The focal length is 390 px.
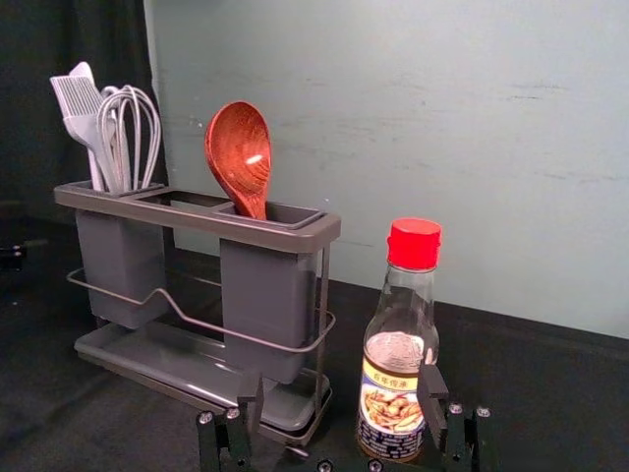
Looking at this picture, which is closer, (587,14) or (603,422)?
(603,422)

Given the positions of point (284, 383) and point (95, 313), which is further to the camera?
point (95, 313)

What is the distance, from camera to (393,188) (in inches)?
30.73

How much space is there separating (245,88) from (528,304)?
2.392 ft

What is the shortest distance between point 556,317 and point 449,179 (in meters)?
0.34

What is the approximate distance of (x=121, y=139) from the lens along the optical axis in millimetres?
319

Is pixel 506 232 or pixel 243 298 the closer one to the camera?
pixel 243 298

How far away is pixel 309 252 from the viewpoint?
227mm

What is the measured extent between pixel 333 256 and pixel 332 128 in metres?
0.28

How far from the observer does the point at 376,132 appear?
0.76m

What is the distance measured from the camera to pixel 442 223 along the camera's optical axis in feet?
2.51

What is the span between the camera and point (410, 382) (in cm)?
21.9

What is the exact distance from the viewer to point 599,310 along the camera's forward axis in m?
0.71

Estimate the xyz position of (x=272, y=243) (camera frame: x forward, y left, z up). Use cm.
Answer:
(23.2, 2.5, -0.4)

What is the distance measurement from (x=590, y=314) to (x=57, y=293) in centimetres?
87.1

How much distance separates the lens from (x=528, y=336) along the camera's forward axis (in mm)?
427

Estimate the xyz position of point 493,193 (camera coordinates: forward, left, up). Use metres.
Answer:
(0.716, -0.334, 0.081)

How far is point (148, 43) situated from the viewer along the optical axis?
0.87 metres

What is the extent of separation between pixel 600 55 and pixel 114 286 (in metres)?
0.75

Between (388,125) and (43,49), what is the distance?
2.239ft

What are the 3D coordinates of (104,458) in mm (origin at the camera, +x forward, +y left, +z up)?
(259, 141, -150)

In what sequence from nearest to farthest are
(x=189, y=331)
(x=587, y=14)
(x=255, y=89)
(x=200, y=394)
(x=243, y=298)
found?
(x=243, y=298) < (x=200, y=394) < (x=189, y=331) < (x=587, y=14) < (x=255, y=89)

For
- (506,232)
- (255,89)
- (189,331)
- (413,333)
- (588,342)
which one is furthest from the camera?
(255,89)
